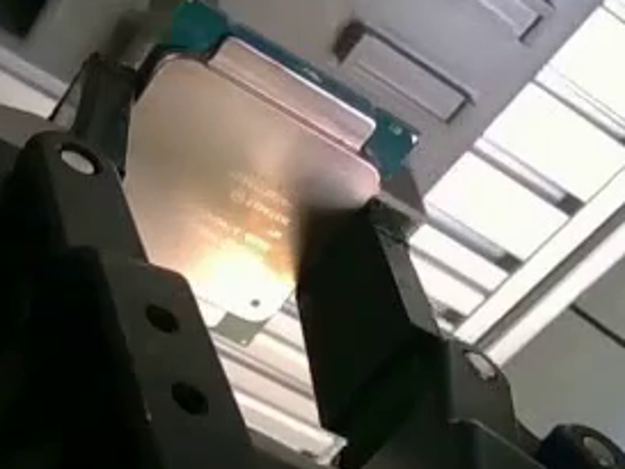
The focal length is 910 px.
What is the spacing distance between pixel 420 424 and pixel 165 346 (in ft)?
0.137

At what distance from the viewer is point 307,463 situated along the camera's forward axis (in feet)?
0.299

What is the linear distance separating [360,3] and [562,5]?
0.258ft

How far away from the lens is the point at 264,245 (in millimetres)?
152

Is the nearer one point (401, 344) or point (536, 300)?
point (401, 344)

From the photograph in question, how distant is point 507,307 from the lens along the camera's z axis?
0.460 meters

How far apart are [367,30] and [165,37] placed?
0.236 meters

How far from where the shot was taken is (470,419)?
0.109 meters

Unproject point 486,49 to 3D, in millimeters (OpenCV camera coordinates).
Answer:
(69, -75, 371)

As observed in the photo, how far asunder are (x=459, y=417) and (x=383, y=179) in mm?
51

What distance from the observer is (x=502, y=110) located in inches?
15.32

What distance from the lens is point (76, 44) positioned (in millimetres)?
352

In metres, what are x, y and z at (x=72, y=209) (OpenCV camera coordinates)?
(-0.026, -0.003, 0.097)

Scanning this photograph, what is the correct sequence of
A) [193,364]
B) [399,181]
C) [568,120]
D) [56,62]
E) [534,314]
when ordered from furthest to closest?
[534,314]
[568,120]
[56,62]
[399,181]
[193,364]

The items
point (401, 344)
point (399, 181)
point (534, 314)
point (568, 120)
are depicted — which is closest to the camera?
point (401, 344)

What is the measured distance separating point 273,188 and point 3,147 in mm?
48

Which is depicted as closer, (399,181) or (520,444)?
(520,444)

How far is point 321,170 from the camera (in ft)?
0.477

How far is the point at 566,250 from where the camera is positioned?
1.455 feet

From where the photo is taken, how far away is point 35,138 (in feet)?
0.353

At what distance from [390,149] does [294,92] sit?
0.064ft

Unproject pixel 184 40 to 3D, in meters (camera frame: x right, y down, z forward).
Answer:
(-0.019, -0.029, 0.132)

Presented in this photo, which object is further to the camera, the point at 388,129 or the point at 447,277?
the point at 447,277
